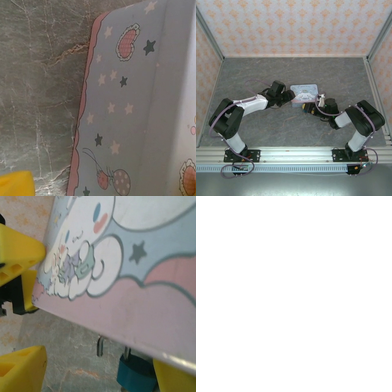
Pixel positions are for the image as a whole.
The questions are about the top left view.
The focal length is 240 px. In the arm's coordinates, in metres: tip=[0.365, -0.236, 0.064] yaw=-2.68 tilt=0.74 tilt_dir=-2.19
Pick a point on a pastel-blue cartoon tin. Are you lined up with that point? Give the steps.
Pastel-blue cartoon tin: pixel (124, 120)
Going straight down, the gripper lands at: (56, 147)
Offset right in the image ≈ 0.014 m
Offset up in the image ≈ 0.022 m
Image right, in the arm's axes = (cos(yaw), sin(yaw)) = (cos(-2.68), sin(-2.68)) = (-0.895, -0.445)
Image up, in the arm's axes = (-sin(yaw), cos(yaw)) = (0.445, -0.895)
Move = offset right × image right + offset up × image up = 0.014 × (-0.895, -0.445) + 0.022 × (0.445, -0.895) = (-0.003, -0.026) m
Target = tip + move = (0.365, -0.236) + (-0.003, -0.026) = (0.362, -0.262) m
Length of the move = √((-0.003)² + (-0.026)²) = 0.026 m
Lined up (within 0.02 m)? 0.026 ≥ 0.02, so no
